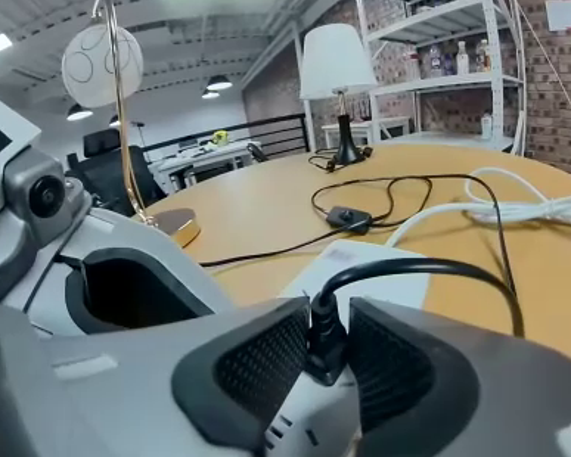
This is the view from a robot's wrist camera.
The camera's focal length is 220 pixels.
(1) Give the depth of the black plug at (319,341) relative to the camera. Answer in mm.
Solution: about 98 millimetres
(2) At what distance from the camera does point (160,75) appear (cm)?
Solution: about 409.8 centimetres
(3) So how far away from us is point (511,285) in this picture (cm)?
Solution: about 11.5 centimetres
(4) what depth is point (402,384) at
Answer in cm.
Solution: about 5.9 centimetres
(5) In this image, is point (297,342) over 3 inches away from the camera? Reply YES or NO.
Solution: YES
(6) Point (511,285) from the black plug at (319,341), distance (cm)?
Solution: about 15.2 centimetres
